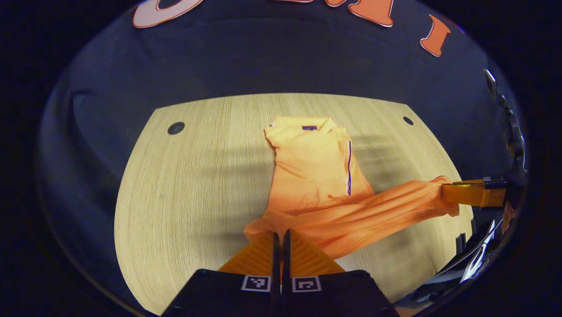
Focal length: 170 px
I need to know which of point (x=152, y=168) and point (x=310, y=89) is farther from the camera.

Point (x=310, y=89).

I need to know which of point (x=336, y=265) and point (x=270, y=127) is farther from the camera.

Point (x=270, y=127).

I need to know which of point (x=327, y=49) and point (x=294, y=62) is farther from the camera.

Point (x=294, y=62).

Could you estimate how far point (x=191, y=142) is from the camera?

About 392 millimeters.

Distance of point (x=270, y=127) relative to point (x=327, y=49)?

About 319 millimeters.

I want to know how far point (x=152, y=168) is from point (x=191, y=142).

About 137 millimeters.

